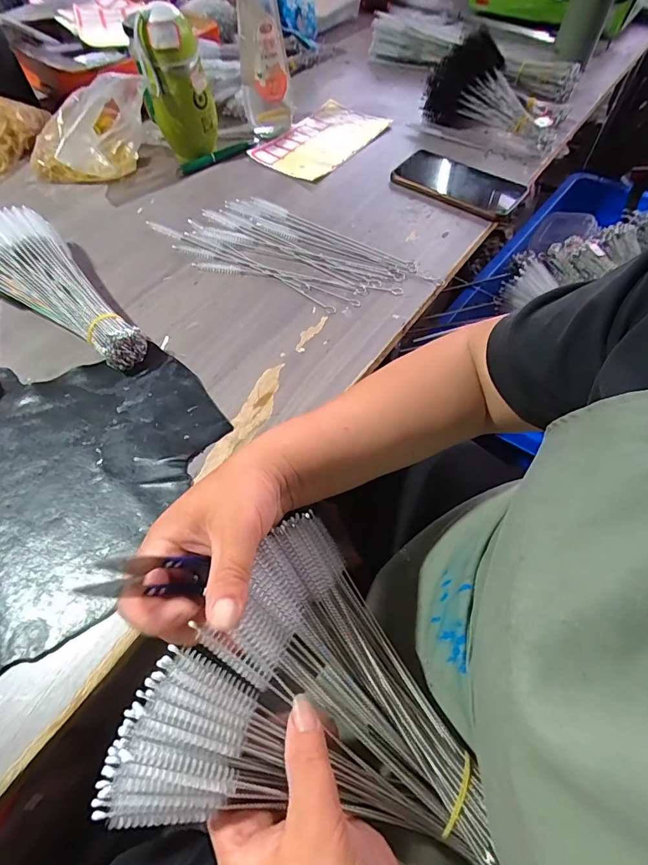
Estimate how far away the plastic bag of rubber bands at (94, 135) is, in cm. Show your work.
Opposite edges: (37, 136), (145, 136)
Actual span: about 13.9 cm
Span in pixels = 145 - 37 = 108 px
Focal length: about 430 px
Depth = focal length * actual span / span in pixels = 430 * 13.9 / 108 = 55.3 cm
